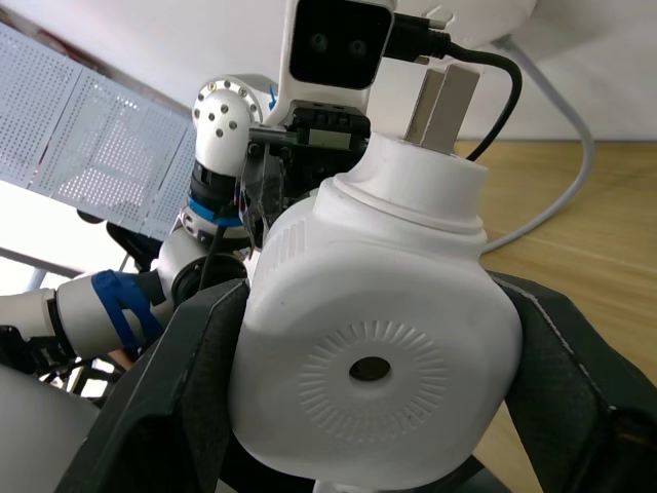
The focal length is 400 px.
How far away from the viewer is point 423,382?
0.081 metres

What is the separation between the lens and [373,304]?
0.240 feet

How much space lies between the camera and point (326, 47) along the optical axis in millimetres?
179

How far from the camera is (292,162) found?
189mm

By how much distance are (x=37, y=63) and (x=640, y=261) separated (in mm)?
1406

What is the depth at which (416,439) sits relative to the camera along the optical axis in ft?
0.283

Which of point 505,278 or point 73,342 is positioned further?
point 73,342

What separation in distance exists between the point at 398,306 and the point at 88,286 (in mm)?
321

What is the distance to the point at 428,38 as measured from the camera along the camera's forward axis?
0.180 metres

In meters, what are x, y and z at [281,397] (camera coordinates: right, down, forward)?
(-0.010, 0.031, 0.081)

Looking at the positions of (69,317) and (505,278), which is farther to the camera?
(69,317)

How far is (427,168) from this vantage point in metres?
0.074

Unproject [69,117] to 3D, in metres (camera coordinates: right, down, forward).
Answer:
(-0.764, -0.369, 1.160)

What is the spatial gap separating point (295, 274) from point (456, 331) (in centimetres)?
3.2

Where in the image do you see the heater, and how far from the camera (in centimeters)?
(371, 359), 8.1 centimeters

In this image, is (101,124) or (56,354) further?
(101,124)

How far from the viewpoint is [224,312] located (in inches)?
3.22

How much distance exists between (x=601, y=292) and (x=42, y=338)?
17.23 inches
